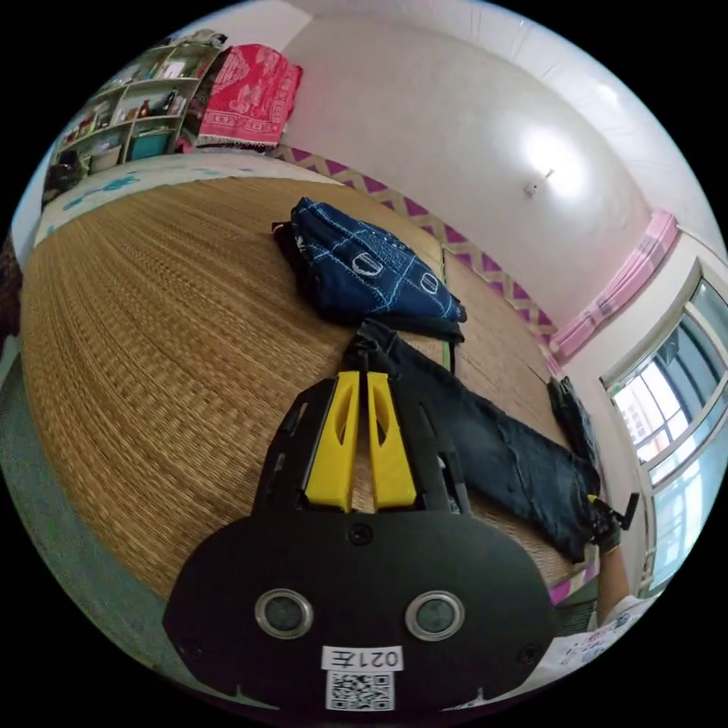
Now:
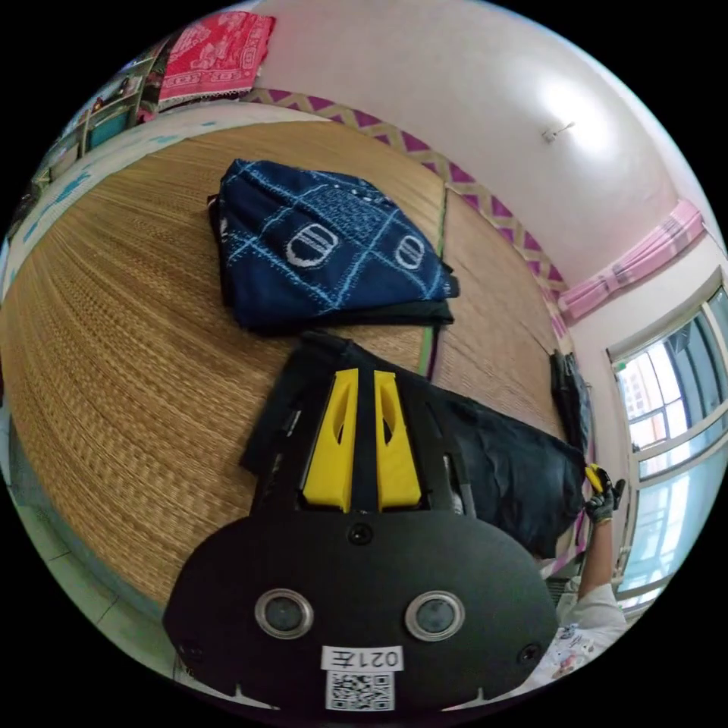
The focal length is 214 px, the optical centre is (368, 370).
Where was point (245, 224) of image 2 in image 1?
[319, 242]
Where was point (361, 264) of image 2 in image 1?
[400, 283]
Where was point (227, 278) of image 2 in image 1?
[314, 271]
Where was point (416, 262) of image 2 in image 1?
[434, 290]
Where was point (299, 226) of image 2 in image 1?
[357, 251]
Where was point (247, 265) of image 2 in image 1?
[329, 264]
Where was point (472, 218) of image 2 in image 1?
[467, 274]
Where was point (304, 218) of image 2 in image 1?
[359, 247]
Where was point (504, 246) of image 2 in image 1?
[496, 298]
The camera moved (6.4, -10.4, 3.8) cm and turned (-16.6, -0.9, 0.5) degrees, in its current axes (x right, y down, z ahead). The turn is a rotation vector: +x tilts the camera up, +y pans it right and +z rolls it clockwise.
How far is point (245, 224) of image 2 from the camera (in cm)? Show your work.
In image 1: (319, 242)
Lens distortion: too large to triangulate
Depth by eye ≈ 17.7 cm
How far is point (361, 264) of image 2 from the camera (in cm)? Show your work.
In image 1: (400, 283)
Lens distortion: too large to triangulate
Depth by eye ≈ 23.7 cm
